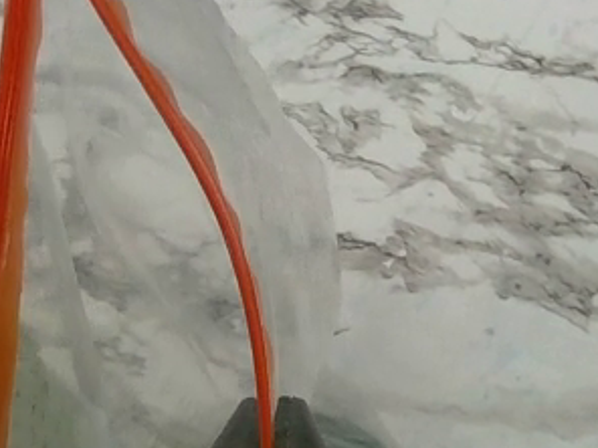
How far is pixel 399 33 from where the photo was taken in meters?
0.517

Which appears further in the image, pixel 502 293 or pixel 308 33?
pixel 308 33

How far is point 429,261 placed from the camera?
0.420m

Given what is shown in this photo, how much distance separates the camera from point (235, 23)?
0.547 meters

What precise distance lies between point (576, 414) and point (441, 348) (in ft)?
0.235

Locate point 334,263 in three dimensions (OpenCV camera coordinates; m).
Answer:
(0.019, 0.022, 0.426)

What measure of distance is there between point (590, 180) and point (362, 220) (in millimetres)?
125

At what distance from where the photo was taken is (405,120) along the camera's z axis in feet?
1.564

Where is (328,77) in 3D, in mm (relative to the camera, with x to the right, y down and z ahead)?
(18, -90, 506)

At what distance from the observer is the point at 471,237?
424 mm

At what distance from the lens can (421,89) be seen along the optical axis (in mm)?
487

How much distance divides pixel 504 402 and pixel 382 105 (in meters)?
0.199

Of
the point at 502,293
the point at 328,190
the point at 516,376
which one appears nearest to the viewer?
the point at 516,376

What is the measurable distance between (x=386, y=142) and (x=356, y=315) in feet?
0.375

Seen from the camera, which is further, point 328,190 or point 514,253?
point 328,190

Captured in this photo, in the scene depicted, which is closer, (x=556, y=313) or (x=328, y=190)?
(x=556, y=313)

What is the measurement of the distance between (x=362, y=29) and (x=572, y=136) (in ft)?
0.505

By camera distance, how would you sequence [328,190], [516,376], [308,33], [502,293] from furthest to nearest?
[308,33] → [328,190] → [502,293] → [516,376]

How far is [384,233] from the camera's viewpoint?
434 millimetres

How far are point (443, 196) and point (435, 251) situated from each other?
3.5 cm

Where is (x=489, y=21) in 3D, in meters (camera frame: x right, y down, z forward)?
(0.119, -0.126, 0.509)

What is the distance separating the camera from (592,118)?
17.91 inches

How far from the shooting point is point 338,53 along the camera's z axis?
0.516 metres
